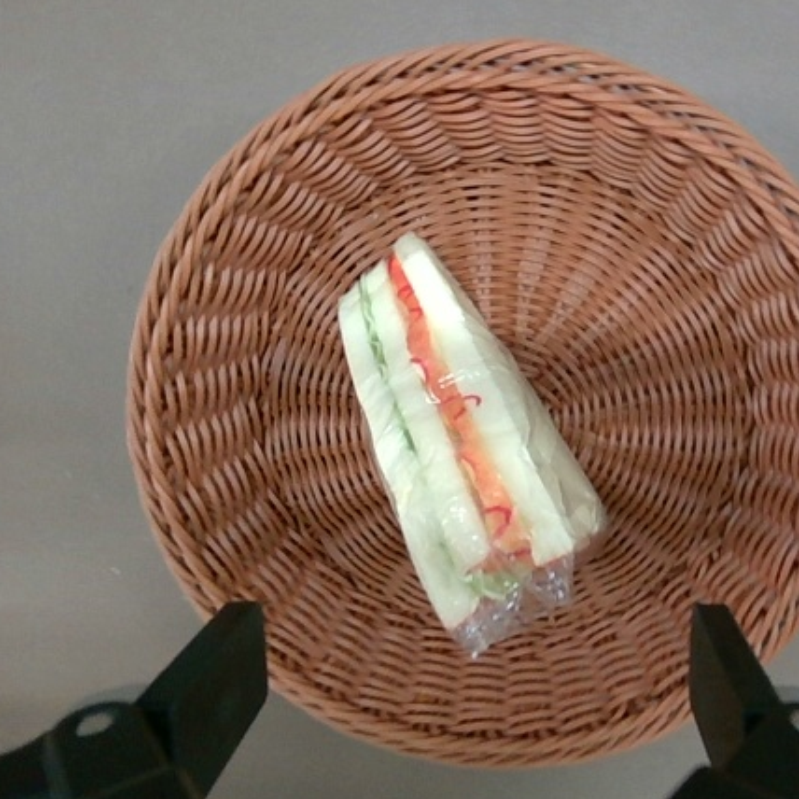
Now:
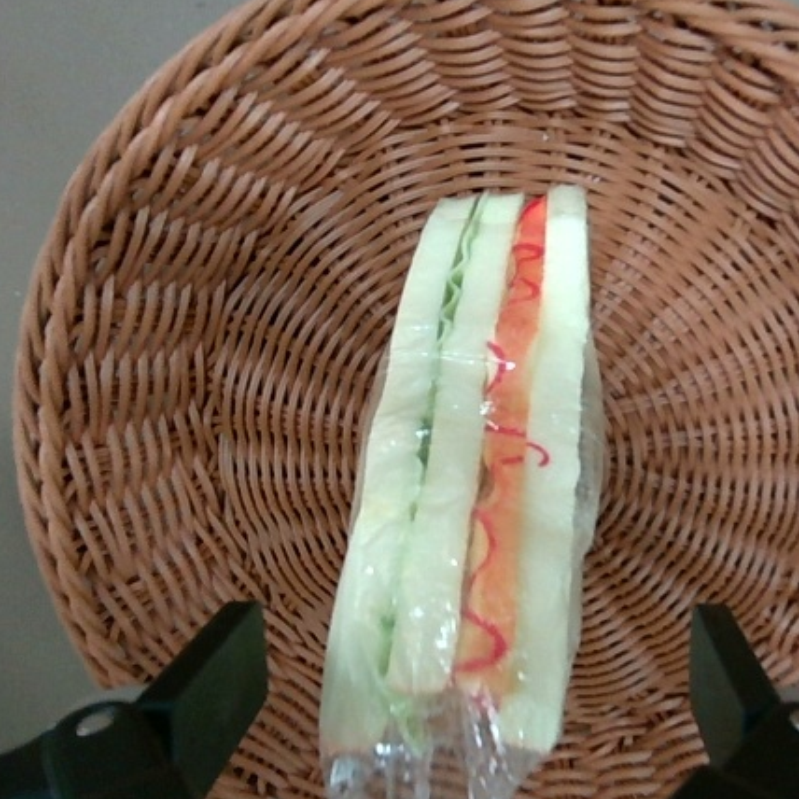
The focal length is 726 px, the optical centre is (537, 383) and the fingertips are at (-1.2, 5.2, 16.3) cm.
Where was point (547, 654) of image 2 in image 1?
[532, 495]
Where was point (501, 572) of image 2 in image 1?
[485, 475]
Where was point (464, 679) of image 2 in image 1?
[499, 542]
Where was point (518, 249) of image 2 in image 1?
[399, 294]
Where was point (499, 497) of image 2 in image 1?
[463, 438]
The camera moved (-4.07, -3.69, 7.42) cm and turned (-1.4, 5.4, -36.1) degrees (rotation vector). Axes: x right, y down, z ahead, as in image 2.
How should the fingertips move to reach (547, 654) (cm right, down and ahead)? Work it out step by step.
In image 1: (532, 495)
Lens distortion: small
Without the rotation = (532, 495) rotated by (1.4, -5.4, 36.1) degrees = (408, 433)
Disparity in y = 433 − 654 = -221 px
Pixels from centre = 433 − 383 = 50 px
Depth = (focal length × move down − pixels from centre × move ahead) / disparity = (726 × (-3.69) − 50 × 7.42) / (-221) = (-2678.94 − 371) / (-221) = -3049.94 / (-221) = 13.8 cm
Right of the camera = (x − centre x) × depth / focal length = (547 − 537) × 13.8 / 726 = 0.2 cm
Down from the camera = (y − centre y) × depth / focal length = (654 − 383) × 13.8 / 726 = 5.2 cm
Offset = (right, down, depth) − fingertips = (0.2, 5.2, 13.8) − (-1.2, 5.2, 16.3) = (1.4, 0.0, -2.5) cm
Between the fingers? maybe
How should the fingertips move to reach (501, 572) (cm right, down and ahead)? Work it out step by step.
In image 1: (485, 475)
Lens distortion: small
Without the rotation = (485, 475) rotated by (1.4, -5.4, 36.1) degrees = (381, 389)
Disparity in y = 389 − 572 = -183 px
Pixels from centre = 389 − 383 = 6 px
Depth = (focal length × move down − pixels from centre × move ahead) / disparity = (726 × (-3.69) − 6 × 7.42) / (-183) = (-2678.94 − 44.52) / (-183) = -2723.46 / (-183) = 14.9 cm
Right of the camera = (x − centre x) × depth / focal length = (501 − 537) × 14.9 / 726 = -0.7 cm
Down from the camera = (y − centre y) × depth / focal length = (572 − 383) × 14.9 / 726 = 3.9 cm
Offset = (right, down, depth) − fingertips = (-0.7, 3.9, 14.9) − (-1.2, 5.2, 16.3) = (0.5, -1.3, -1.4) cm
Between the fingers? maybe
